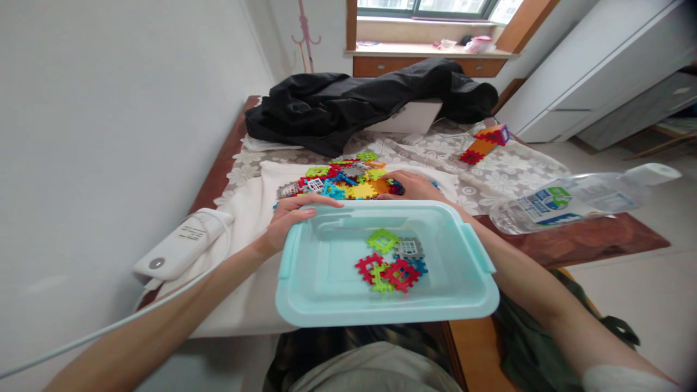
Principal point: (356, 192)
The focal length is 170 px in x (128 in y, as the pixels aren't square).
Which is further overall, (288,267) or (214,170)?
(214,170)

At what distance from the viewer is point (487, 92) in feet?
1.670

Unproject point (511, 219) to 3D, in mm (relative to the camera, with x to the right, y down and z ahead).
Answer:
(316, 72, 353)

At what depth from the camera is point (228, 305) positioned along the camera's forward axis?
26.2 cm

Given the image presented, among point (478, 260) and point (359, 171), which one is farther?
point (359, 171)

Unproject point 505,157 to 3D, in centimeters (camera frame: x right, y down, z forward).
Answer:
(47.0, -14.8, 54.6)

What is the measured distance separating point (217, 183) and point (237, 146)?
0.187m

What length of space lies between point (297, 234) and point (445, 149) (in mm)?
551

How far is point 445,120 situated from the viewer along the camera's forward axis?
0.654 metres

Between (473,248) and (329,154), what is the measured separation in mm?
386

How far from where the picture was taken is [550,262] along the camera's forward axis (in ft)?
1.112

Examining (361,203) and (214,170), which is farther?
(214,170)

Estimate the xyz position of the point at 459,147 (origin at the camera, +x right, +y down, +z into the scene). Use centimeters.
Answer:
(33.4, -19.8, 56.6)

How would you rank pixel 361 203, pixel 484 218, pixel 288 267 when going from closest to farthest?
1. pixel 288 267
2. pixel 361 203
3. pixel 484 218

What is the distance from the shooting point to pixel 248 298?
0.269 meters

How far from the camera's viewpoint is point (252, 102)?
72.8cm

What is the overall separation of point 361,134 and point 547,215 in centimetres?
50.9

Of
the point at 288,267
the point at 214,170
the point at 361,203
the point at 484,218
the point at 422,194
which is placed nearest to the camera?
the point at 288,267

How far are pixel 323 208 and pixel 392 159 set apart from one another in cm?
33.2

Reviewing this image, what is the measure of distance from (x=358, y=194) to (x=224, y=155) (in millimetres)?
434

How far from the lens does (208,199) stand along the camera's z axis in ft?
1.281

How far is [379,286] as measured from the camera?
0.281 metres

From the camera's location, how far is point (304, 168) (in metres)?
0.433
